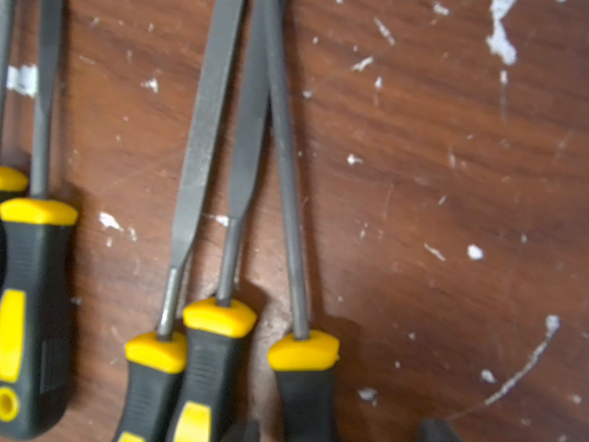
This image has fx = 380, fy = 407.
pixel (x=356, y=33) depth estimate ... 3.7 in.
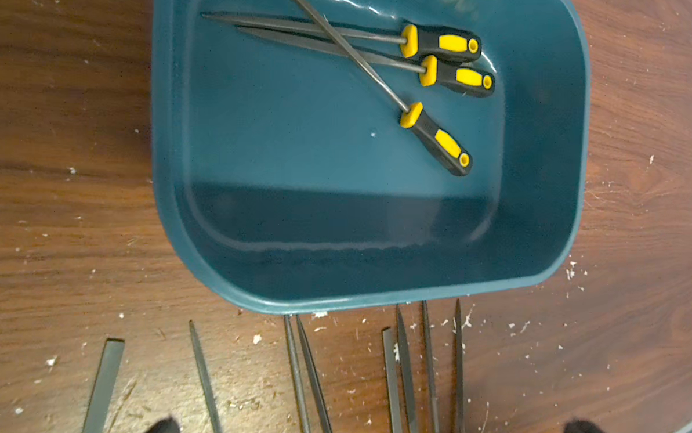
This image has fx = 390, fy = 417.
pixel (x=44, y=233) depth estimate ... 6.8 in.
